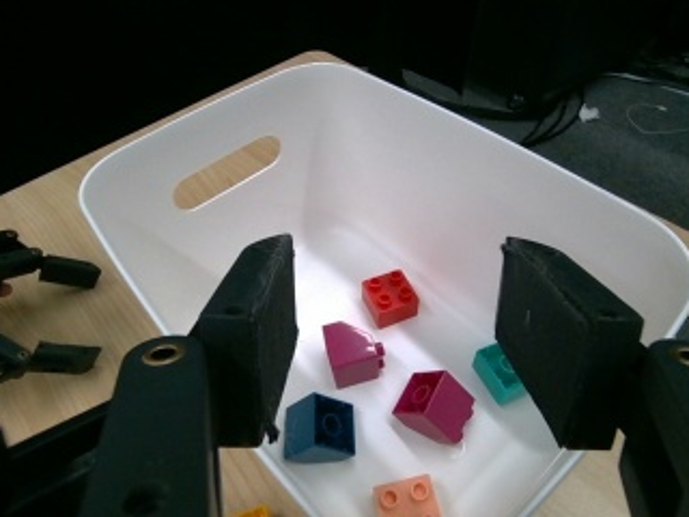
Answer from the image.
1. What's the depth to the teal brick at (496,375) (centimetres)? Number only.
28.3
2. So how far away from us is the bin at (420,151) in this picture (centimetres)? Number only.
29.1
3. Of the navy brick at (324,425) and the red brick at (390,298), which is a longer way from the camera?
red brick
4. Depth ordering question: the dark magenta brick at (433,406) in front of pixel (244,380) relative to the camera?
no
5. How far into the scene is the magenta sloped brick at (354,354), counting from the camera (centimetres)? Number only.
29.0
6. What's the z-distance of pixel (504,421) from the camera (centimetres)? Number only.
28.8
